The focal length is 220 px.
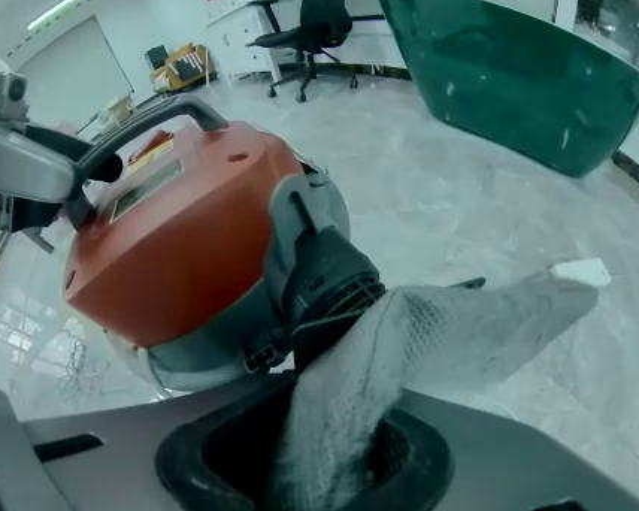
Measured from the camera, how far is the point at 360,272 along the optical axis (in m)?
0.117

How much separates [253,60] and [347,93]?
3.670 ft

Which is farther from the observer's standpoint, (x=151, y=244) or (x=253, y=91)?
(x=253, y=91)

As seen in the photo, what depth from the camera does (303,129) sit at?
43.12 inches

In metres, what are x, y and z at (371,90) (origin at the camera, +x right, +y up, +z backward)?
(0.355, 1.115, -1.322)

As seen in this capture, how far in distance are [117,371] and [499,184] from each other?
1409mm

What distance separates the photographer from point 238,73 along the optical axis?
1963mm

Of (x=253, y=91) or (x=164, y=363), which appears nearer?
(x=164, y=363)

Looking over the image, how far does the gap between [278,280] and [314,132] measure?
1.124 metres

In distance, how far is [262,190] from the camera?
0.112m

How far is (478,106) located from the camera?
0.732 m

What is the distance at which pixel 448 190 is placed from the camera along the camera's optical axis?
677mm

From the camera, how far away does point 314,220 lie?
0.444 feet

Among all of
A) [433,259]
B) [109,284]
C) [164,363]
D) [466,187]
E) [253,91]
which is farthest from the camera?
[253,91]

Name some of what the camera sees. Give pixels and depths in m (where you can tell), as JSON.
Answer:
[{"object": "grey dust bag", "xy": [468, 320]}, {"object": "black inlet", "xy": [327, 278], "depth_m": 0.114}]

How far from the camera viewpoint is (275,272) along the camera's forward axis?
0.412 ft

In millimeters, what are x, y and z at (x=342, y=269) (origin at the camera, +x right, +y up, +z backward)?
(12, -7, -117)

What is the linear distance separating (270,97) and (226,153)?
6.270 feet
